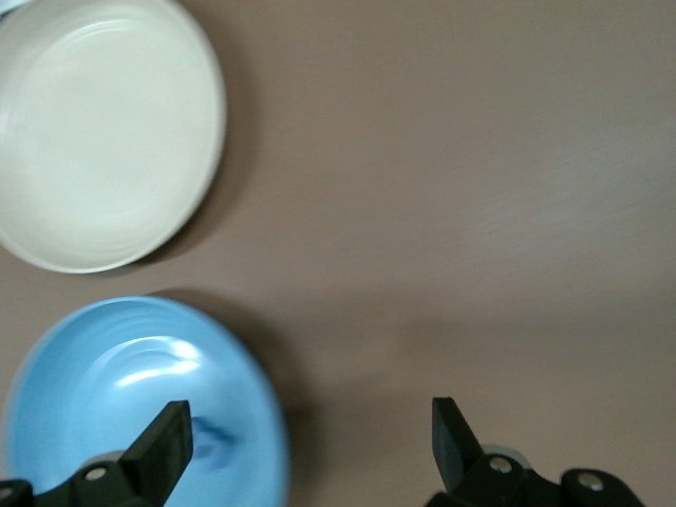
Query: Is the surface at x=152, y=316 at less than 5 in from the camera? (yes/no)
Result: No
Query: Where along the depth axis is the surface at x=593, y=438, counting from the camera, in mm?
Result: Depth: 227 mm.
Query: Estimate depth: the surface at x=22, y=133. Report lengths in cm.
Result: Approximately 30.2 cm.
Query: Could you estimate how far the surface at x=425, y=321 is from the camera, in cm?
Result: Close to 24.7 cm.
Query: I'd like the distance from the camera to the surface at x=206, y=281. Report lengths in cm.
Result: Roughly 27.5 cm from the viewpoint.
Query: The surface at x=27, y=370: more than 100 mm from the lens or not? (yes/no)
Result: Yes
